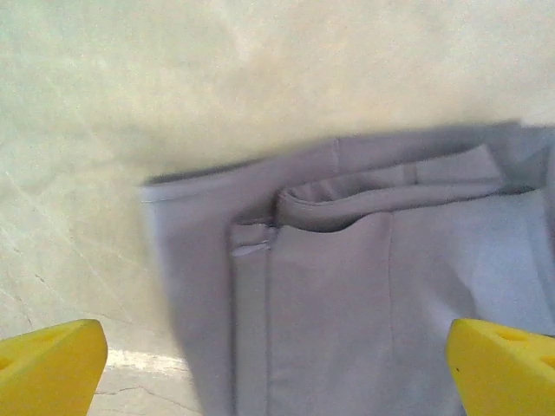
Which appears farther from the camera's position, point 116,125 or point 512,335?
point 116,125

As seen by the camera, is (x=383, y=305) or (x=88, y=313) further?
(x=383, y=305)

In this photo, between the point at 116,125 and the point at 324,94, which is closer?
the point at 116,125

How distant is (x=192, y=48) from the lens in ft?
0.514

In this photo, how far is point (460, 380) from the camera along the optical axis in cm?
8.8

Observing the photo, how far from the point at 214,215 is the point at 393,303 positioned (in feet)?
0.433

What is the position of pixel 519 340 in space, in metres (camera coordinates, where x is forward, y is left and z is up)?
(0.076, -0.055, -0.029)

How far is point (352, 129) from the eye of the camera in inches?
7.58

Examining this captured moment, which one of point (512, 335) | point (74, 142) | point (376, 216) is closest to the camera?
point (512, 335)

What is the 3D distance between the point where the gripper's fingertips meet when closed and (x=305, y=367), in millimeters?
125

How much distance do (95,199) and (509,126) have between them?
10.39 inches

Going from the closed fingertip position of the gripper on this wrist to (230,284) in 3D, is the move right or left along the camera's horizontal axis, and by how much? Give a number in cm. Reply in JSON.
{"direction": "left", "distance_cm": 2.3}

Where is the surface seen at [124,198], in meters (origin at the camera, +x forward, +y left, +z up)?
(0.158, 0.069, 0.005)

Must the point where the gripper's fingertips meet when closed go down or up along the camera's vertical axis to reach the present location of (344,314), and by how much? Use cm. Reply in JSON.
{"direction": "down", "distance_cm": 2.9}

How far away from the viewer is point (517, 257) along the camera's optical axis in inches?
10.06

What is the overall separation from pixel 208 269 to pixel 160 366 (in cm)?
5.8

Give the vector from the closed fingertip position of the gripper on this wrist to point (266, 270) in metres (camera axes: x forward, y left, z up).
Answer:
(0.092, 0.004, 0.002)

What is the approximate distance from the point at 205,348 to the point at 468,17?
0.250 meters

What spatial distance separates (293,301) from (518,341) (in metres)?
0.127

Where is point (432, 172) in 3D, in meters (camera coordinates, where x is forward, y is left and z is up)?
(0.211, -0.099, 0.023)

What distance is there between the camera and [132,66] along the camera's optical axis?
14.9 centimetres

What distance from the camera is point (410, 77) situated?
7.87 inches

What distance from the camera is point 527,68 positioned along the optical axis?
0.231 metres

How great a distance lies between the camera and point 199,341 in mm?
182

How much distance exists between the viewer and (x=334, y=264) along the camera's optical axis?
0.648 feet

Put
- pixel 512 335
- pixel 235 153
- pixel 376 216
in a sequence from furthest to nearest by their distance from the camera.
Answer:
pixel 376 216
pixel 235 153
pixel 512 335

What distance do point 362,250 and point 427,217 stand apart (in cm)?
5.1
